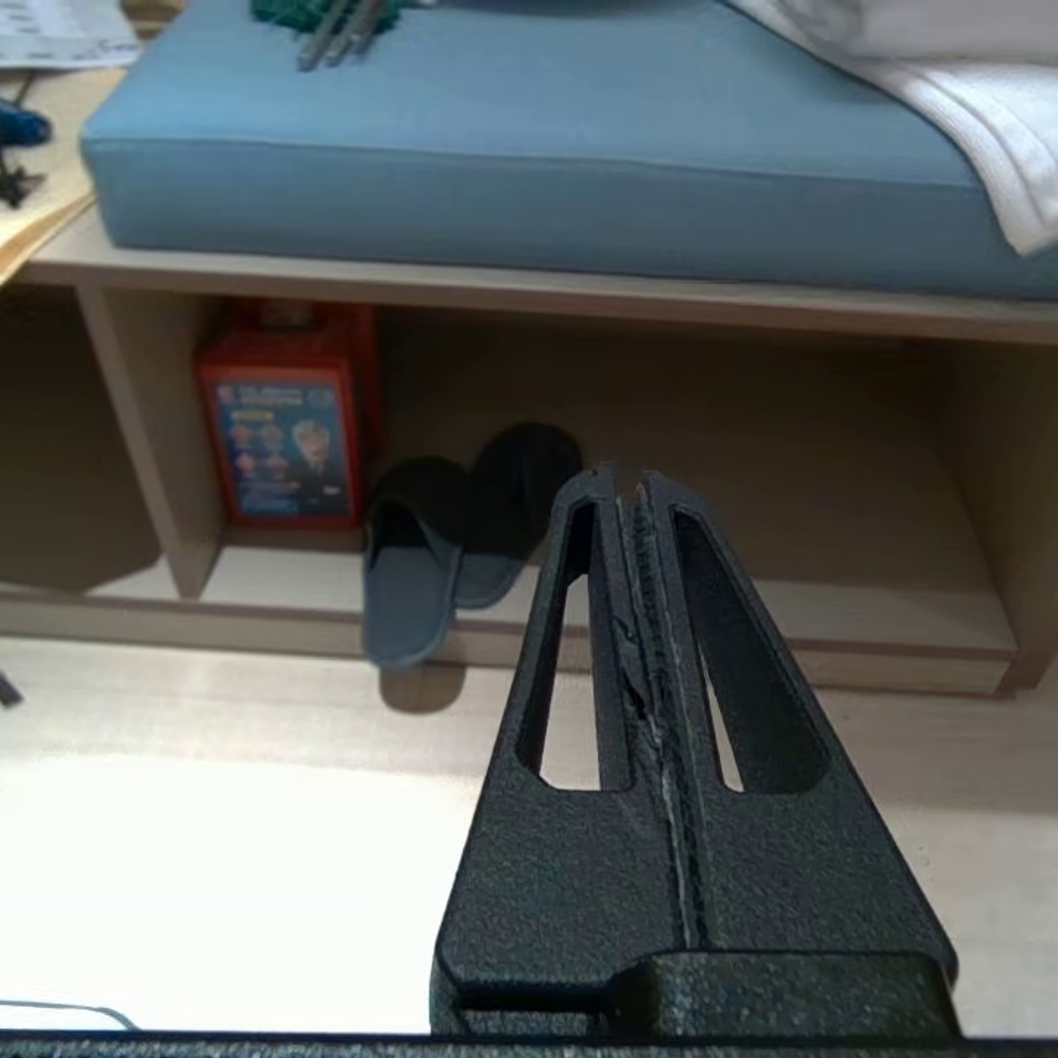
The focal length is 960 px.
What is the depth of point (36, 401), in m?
1.098
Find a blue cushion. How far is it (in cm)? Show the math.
Pixel: (547, 134)
Edges: (103, 105), (962, 154)
Size in pixels = sqrt((962 - 103)^2 + (154 - 105)^2) = 860 px
True size ≈ 58.4 cm
Distance from the camera = focal length * true size / size in pixels = 960 * 58.4 / 860 = 65.2 cm
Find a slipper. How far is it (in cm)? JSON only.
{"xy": [528, 460], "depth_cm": 105.5}
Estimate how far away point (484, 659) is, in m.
0.961
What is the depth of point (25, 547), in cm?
95.0
